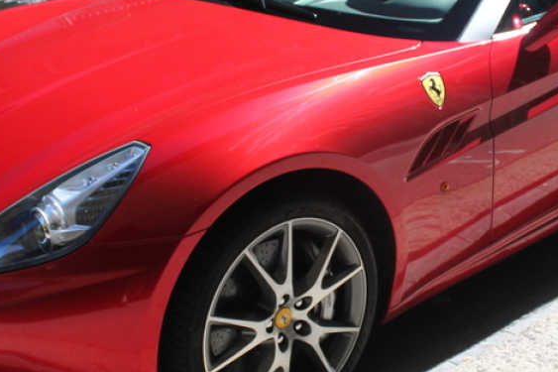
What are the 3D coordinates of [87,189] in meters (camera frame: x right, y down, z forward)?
(-0.46, 0.01, 2.52)

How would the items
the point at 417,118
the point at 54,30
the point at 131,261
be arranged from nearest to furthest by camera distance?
the point at 131,261, the point at 417,118, the point at 54,30

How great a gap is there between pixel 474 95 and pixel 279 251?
31.6 inches

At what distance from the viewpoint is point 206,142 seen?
2588 mm

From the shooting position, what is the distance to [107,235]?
247 centimetres

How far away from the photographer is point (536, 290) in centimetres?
370

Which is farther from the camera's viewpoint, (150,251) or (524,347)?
(524,347)

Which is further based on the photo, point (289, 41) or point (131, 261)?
point (289, 41)

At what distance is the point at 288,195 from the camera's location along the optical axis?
2696 millimetres

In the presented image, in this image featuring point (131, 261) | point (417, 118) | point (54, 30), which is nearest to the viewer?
point (131, 261)

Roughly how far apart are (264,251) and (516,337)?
1.09m

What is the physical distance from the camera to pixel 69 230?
249cm

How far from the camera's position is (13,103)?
117 inches

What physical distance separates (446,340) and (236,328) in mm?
972

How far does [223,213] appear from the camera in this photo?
8.51 ft

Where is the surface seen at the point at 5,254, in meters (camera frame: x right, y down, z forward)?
(-0.64, 0.16, 2.47)

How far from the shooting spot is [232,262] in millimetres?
2604

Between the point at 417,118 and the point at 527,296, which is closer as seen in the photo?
the point at 417,118

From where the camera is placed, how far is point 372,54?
3030 millimetres

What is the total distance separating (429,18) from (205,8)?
819mm

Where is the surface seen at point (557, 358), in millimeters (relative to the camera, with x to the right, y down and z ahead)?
(870, 539, 3216)

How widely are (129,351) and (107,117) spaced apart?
0.63 metres

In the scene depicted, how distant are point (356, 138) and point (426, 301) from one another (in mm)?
1026
